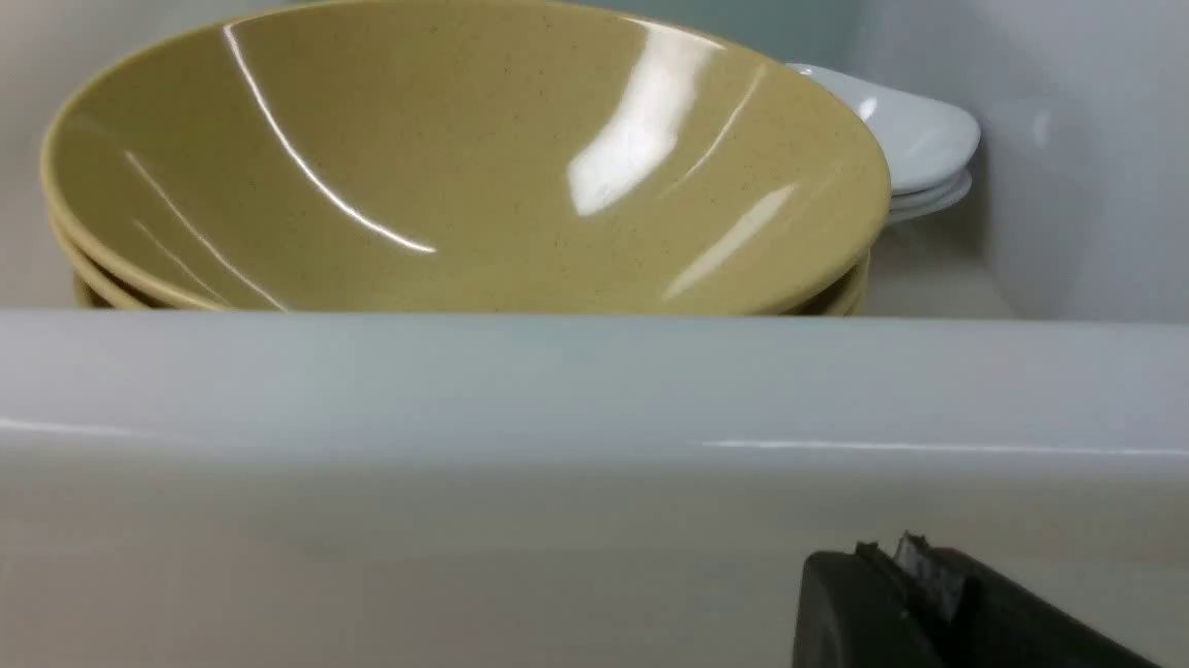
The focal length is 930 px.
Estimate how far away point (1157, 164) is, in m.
0.318
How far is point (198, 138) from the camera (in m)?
0.292
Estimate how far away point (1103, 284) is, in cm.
34.1
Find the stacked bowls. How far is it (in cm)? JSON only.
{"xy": [447, 155], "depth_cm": 34.0}
